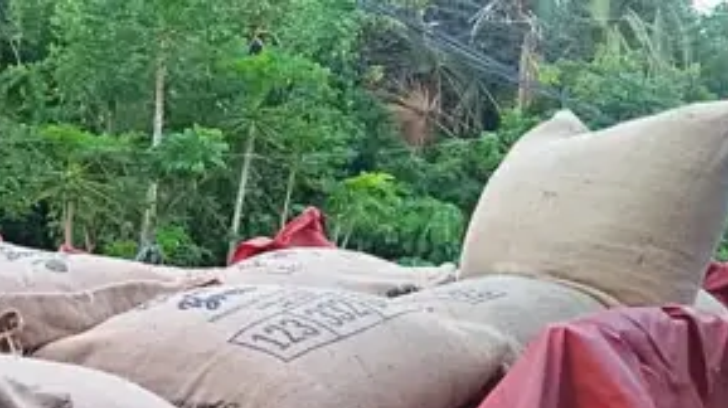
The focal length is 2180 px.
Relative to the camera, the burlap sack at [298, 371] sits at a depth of 11.8 feet.
